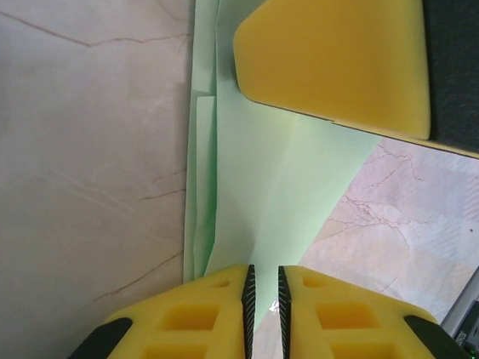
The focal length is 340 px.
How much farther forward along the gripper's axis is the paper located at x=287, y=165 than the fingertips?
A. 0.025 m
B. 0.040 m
A
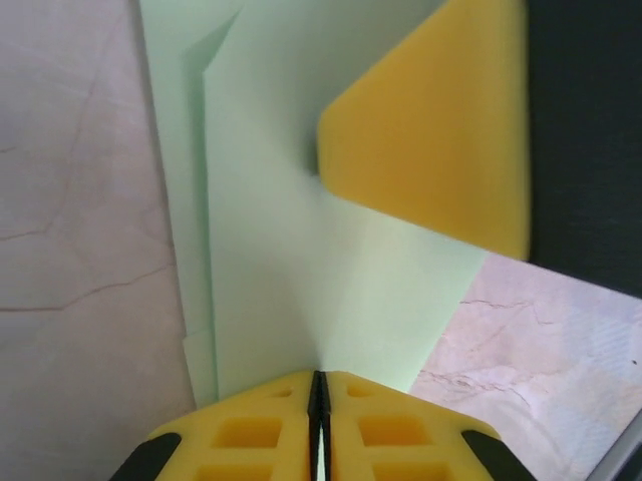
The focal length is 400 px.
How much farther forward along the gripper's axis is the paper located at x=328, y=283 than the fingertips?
0.010 m.
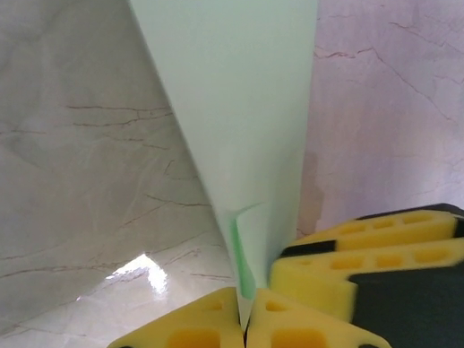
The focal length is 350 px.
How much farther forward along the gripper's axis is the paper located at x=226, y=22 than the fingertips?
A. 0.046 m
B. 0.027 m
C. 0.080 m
A
